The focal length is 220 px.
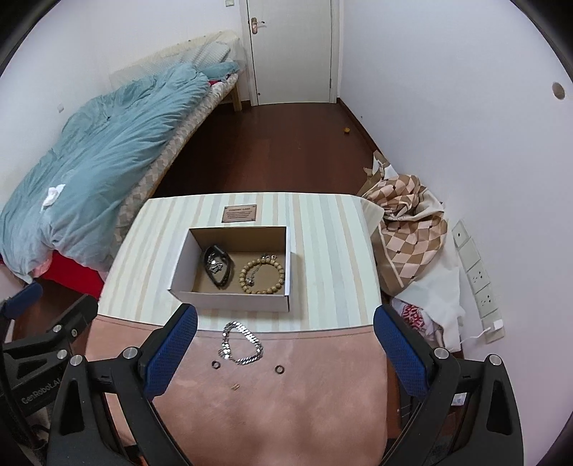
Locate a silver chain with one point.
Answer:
(241, 345)

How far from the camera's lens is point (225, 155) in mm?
1445

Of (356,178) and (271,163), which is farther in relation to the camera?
(271,163)

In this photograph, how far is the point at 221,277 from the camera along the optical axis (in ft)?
1.248

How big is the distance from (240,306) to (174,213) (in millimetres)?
308

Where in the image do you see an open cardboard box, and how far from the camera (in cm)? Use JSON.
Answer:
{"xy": [229, 300], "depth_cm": 30.3}

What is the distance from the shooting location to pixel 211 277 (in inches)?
14.55

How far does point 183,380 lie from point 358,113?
6.515ft

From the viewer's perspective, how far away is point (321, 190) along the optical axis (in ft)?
3.863

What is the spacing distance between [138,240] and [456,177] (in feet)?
3.341

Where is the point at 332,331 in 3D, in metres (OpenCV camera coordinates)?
(0.075, 0.135, 0.318)

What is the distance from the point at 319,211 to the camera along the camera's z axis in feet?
1.522

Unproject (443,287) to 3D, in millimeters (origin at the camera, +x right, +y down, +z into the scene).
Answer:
(541, 147, 600)

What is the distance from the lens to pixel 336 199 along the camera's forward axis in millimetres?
484

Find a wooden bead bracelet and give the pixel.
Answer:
(262, 274)

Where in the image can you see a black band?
(219, 265)

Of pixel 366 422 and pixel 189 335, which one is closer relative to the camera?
pixel 189 335

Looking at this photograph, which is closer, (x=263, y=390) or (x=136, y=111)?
(x=263, y=390)

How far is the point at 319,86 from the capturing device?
188.6cm

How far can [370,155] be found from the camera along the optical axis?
1.395 m

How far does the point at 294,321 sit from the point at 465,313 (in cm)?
65.8
